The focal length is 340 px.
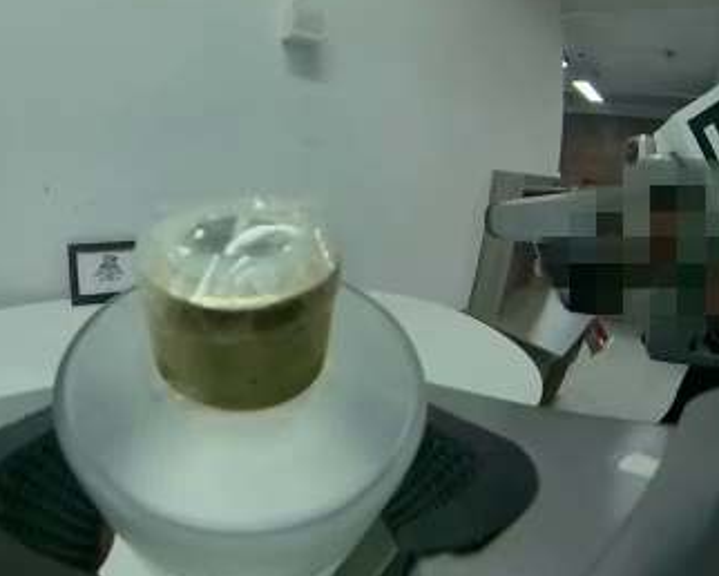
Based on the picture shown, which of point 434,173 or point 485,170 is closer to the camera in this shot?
point 434,173

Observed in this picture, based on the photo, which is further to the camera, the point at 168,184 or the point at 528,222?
the point at 168,184

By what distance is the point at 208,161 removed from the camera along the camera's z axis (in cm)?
58.5

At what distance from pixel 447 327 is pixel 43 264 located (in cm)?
77.6

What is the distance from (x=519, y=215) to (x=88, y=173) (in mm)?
622

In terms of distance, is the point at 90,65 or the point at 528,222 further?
the point at 90,65

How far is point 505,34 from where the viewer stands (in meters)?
1.264

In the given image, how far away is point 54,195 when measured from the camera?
1.316 feet

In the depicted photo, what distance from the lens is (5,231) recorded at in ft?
1.174

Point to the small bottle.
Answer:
[240, 414]

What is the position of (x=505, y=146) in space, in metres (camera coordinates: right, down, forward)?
(0.686, -0.597, 1.472)

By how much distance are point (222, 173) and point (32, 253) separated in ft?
1.339

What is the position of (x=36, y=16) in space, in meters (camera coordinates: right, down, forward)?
(-0.491, -0.436, 0.258)

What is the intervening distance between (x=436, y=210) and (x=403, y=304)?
1.856ft

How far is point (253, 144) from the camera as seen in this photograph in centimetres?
64.1

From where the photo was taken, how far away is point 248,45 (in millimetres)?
550

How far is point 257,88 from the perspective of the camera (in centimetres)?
60.0

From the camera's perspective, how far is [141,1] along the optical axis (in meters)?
0.372
